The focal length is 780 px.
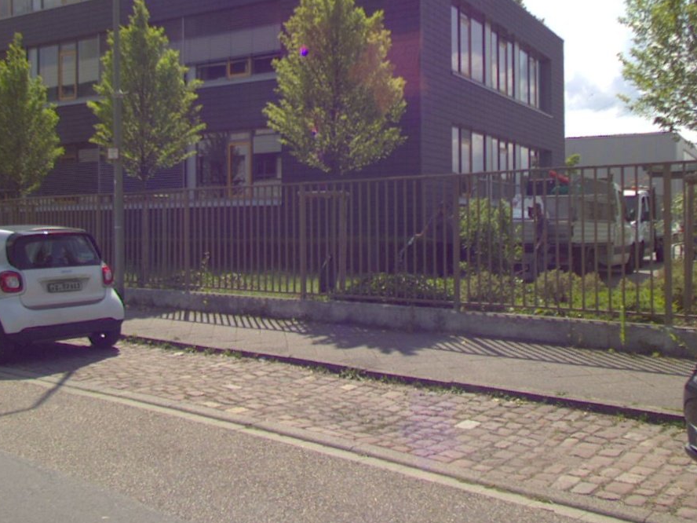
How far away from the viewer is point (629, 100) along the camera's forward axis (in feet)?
32.7

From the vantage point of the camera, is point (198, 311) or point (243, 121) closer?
point (198, 311)

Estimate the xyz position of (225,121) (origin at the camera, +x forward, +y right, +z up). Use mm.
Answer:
(24656, -3914, 4339)

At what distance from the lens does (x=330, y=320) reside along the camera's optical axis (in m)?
10.7

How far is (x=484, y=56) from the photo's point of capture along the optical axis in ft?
87.9

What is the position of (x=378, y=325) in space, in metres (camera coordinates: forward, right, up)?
(10.19, 0.39, -0.80)

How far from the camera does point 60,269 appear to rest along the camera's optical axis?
909cm

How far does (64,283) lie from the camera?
9.09 meters

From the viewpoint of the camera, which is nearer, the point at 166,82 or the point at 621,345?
the point at 621,345

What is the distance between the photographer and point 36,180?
18.7 metres

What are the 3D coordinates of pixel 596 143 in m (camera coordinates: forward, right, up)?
(74.82, 23.56, 10.93)

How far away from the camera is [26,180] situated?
18.7 metres

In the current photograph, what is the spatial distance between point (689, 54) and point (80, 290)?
308 inches

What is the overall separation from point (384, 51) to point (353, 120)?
1.37 metres

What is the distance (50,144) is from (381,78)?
32.5ft

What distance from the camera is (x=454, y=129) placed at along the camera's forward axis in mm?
24041

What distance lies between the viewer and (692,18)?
894 cm

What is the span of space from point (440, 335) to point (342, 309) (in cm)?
160

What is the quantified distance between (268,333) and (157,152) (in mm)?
6668

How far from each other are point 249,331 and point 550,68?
26603 mm

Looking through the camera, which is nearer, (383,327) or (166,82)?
(383,327)

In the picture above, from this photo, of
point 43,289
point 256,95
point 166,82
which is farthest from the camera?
point 256,95

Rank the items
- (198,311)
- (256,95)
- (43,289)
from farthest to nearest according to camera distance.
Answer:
(256,95)
(198,311)
(43,289)
